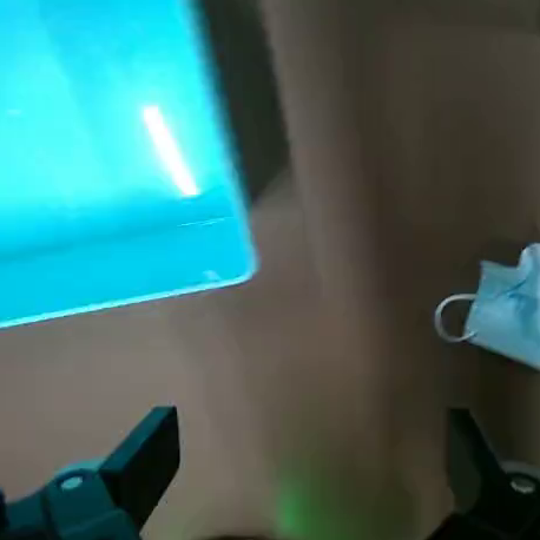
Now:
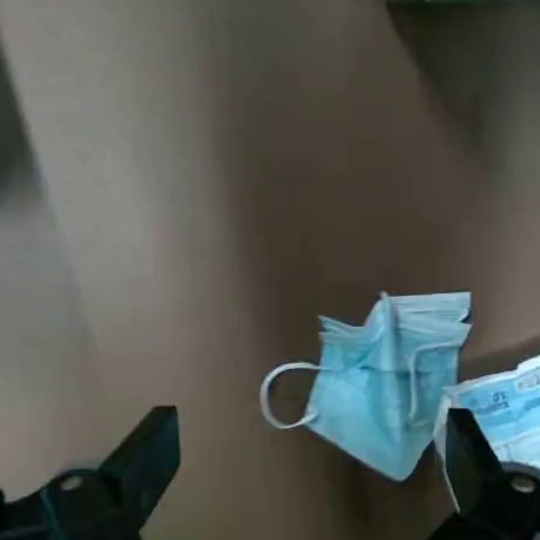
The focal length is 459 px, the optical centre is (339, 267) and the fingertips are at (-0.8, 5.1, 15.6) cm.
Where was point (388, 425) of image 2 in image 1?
[538, 334]
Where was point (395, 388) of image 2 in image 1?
out of view
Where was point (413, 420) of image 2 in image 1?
out of view
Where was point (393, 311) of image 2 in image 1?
[537, 255]
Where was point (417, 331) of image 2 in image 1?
out of view
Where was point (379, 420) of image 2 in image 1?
[527, 331]
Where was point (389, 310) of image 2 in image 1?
[535, 254]
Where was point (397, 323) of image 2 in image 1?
out of view
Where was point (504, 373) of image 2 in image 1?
out of view
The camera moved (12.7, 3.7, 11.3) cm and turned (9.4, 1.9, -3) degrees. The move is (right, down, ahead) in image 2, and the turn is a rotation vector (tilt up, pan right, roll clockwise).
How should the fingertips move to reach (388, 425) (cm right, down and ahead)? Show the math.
Same point in image 1: (538, 334)
Lens distortion: small
Corrected for the turn = (538, 334) rotated by (-9.4, -1.9, 3) degrees = (522, 422)
Disparity in x = 522 - 388 = 134 px
Pixels from centre = 522 - 339 = 183 px
Depth = (focal length * move right - pixels from centre * move ahead) / disparity = (459 * 12.7 - 183 * 11.3) / 134 = (5829.3 - 2067.9) / 134 = 3761.4 / 134 = 28.1 cm
Right of the camera = (x - centre x) * depth / focal length = (388 - 339) * 28.1 / 459 = 3.0 cm
Down from the camera = (y - centre y) * depth / focal length = (425 - 267) * 28.1 / 459 = 9.7 cm
Offset = (right, down, depth) - fingertips = (3.0, 9.7, 28.1) - (-0.8, 5.1, 15.6) = (3.8, 4.6, 12.5) cm
If I closed now, would that point be between the fingertips? no
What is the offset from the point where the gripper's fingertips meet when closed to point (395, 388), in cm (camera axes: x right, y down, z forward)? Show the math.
Same point in image 1: out of view, so can't triangulate
Depth: about 28.5 cm
Right of the camera = (x - centre x) * depth / focal length = (395 - 339) * 28.5 / 459 = 3.5 cm
Down from the camera = (y - centre y) * depth / focal length = (388 - 267) * 28.5 / 459 = 7.5 cm
Offset = (right, down, depth) - fingertips = (3.5, 7.5, 28.5) - (-0.8, 5.1, 15.6) = (4.3, 2.4, 12.9) cm
If I closed now, would that point be between the fingertips? no
